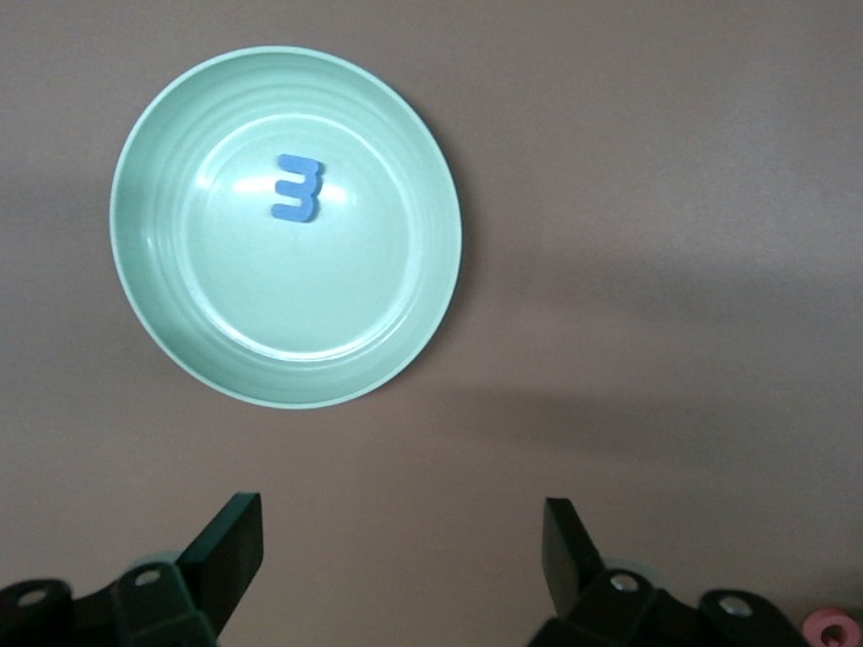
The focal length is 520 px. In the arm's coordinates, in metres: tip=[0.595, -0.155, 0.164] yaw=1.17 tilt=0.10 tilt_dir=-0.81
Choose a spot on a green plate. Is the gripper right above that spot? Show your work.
Green plate: pixel (175, 339)
Spot straight below the gripper: (429, 380)
Gap right in the picture ≈ -0.151 m
Gap up in the picture ≈ 0.031 m
Picture right, in the arm's axes = (cos(yaw), sin(yaw)) = (cos(1.17), sin(1.17)) = (0.390, 0.921)
Picture up, in the arm's axes = (-sin(yaw), cos(yaw)) = (-0.921, 0.390)
Move = gap right × picture right + gap up × picture up = -0.151 × (0.390, 0.921) + 0.031 × (-0.921, 0.390) = (-0.087, -0.127) m
Target = tip + move = (0.595, -0.155) + (-0.087, -0.127) = (0.508, -0.282) m
Length of the move = √((-0.087)² + (-0.127)²) = 0.154 m
Lined up (within 0.02 m)? 0.154 ≥ 0.02, so no
